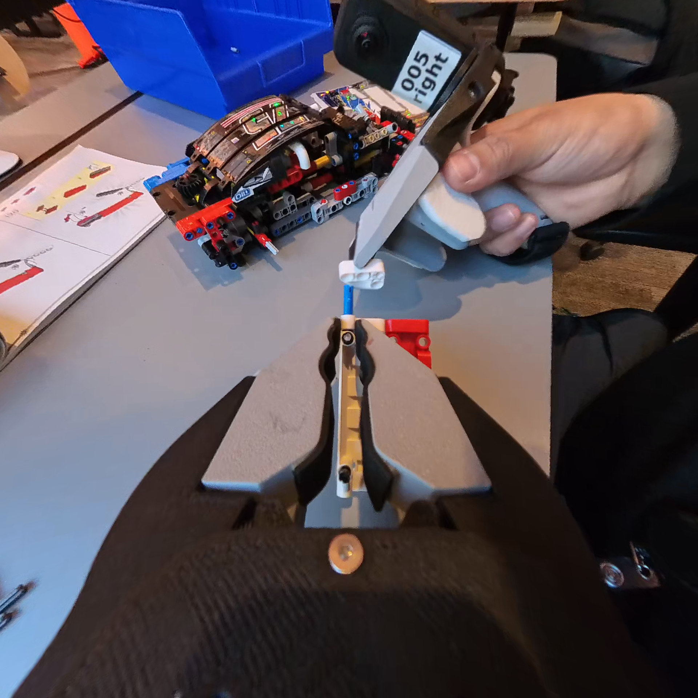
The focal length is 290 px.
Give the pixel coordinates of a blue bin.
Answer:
(211, 49)

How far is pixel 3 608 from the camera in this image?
0.138 m

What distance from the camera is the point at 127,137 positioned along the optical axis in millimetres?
383

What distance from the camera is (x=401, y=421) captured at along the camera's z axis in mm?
80

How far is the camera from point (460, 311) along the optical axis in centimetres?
21.0

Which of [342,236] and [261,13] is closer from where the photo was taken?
[342,236]

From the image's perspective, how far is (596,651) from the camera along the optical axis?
40mm

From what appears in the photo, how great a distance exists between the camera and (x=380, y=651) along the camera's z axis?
0.132ft

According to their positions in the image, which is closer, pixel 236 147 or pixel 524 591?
pixel 524 591

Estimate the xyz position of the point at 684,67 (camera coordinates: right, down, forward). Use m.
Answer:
(0.733, -0.614, 0.640)

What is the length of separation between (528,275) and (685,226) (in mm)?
135

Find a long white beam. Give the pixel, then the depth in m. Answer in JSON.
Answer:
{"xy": [348, 408], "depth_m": 0.143}

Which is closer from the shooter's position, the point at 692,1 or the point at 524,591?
the point at 524,591

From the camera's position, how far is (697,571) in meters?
0.124

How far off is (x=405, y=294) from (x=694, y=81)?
0.646ft

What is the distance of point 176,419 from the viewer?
0.184 metres

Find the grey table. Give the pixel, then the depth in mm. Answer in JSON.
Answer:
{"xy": [113, 340], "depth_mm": 219}

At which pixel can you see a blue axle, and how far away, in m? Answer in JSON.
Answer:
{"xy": [347, 299], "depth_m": 0.153}

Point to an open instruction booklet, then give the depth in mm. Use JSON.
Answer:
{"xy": [64, 215], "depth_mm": 299}

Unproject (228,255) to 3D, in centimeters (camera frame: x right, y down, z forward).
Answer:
(-9.2, -7.2, 22.3)

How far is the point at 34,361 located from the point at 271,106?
0.265m

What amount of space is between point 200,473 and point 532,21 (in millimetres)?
716
